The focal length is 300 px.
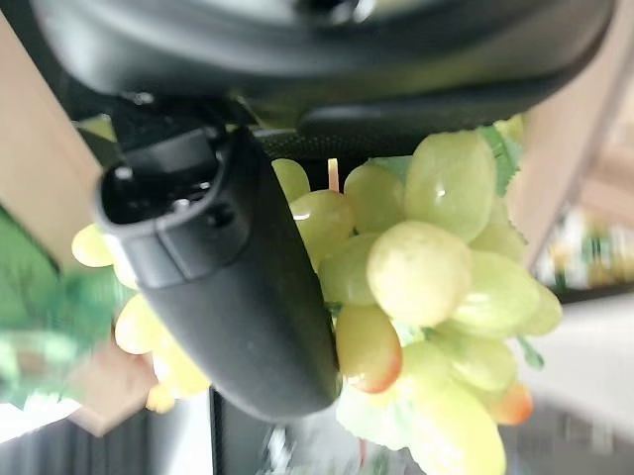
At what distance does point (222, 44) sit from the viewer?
0.042 metres

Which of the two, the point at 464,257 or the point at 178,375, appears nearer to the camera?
the point at 464,257

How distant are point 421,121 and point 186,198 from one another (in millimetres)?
49

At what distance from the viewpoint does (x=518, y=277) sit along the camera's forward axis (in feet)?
0.269

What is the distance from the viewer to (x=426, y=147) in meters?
0.078

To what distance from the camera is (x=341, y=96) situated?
2.07 inches

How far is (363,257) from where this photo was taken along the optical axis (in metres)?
0.082

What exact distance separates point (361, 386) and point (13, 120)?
0.220 metres

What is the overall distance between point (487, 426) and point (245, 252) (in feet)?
0.300

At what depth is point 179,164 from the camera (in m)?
0.052

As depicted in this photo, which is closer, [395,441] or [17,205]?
[395,441]

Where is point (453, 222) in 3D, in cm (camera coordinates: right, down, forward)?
(3.6, -0.6, 8.0)

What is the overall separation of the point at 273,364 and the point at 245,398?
14 mm

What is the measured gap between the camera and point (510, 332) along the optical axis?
8.5 centimetres

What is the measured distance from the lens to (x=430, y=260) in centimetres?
7.0

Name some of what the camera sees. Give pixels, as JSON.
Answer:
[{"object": "grapes", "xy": [426, 267]}]

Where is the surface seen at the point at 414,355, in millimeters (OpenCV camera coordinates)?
(30, 34, 91)

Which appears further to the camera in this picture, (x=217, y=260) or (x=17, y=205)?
(x=17, y=205)
